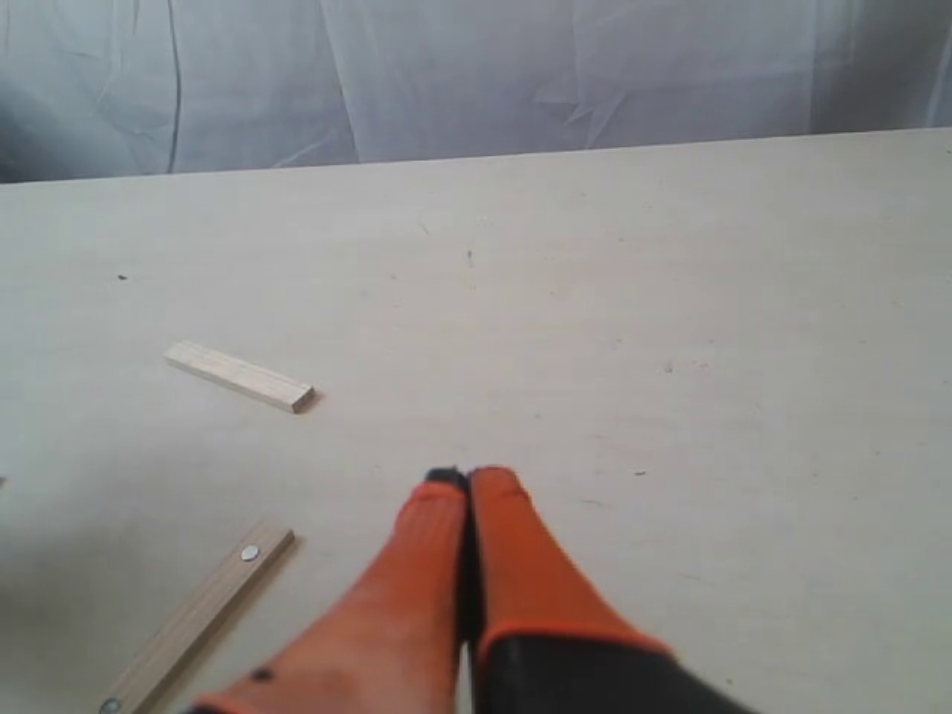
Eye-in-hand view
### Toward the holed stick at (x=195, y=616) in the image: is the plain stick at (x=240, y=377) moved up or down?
Down.

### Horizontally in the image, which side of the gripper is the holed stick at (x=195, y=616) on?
Left.

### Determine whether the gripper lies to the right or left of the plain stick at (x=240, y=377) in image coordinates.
Right.

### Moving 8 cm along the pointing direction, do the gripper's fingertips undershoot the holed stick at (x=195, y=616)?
Yes.

